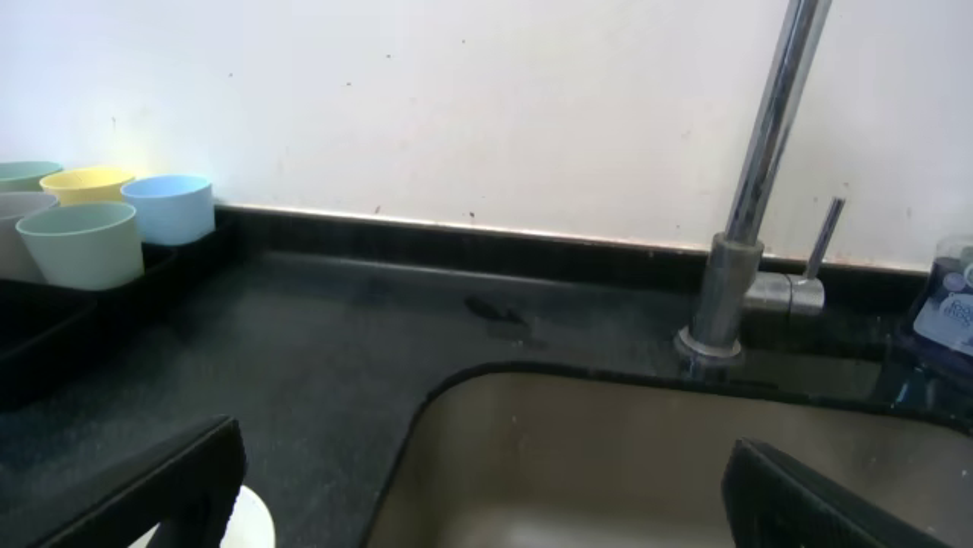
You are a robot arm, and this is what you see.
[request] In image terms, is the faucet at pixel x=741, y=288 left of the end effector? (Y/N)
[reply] N
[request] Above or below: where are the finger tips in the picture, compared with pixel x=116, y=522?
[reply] above
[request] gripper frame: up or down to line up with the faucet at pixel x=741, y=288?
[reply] down
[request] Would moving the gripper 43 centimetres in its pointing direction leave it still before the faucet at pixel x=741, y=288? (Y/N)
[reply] N
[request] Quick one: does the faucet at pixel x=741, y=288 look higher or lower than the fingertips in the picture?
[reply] higher
